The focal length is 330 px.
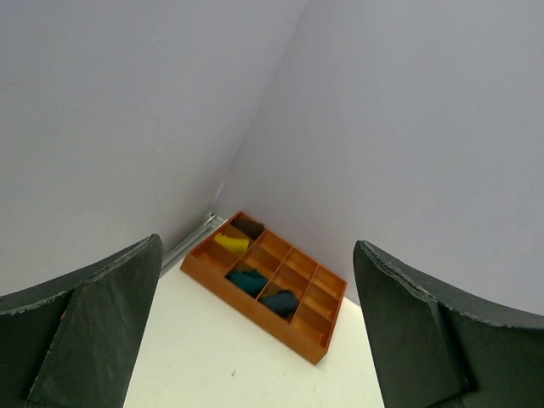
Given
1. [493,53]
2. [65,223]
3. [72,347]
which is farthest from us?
[493,53]

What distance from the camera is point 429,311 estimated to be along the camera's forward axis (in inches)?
3.09

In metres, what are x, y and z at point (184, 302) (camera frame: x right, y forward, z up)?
(-0.170, 0.651, -0.188)

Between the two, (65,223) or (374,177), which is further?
(374,177)

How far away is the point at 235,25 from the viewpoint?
476 millimetres

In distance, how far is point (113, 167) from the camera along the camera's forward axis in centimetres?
40.2

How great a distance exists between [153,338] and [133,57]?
0.446m

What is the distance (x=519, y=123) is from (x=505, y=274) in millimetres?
337

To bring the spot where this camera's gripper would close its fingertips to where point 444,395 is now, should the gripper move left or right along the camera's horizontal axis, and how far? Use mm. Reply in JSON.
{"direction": "right", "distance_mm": 45}

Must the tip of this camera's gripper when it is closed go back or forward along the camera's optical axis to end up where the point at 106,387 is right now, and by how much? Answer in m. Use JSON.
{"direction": "back", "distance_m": 0.049}

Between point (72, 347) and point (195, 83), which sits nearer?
point (72, 347)

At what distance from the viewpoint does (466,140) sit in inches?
26.70

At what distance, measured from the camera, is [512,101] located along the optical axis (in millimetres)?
629

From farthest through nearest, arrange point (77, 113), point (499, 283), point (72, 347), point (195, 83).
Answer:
1. point (499, 283)
2. point (195, 83)
3. point (77, 113)
4. point (72, 347)

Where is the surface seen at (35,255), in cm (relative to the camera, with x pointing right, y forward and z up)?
(-25.8, 36.1, -5.4)

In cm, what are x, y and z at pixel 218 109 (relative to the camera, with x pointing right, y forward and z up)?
(-9.3, 58.8, 17.1)

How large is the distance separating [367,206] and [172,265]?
473 millimetres

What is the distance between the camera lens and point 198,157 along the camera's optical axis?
0.632 m

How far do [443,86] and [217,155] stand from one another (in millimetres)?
485

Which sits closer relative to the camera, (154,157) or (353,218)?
(154,157)

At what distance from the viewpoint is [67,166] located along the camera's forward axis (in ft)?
1.083

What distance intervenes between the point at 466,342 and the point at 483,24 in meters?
0.738

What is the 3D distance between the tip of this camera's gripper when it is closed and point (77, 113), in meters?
0.254

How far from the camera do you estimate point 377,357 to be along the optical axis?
116 millimetres

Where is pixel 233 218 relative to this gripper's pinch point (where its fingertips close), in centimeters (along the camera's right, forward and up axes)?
(-9.2, 72.7, -1.6)

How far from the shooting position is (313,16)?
27.28 inches

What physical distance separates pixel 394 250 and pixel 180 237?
0.528 meters
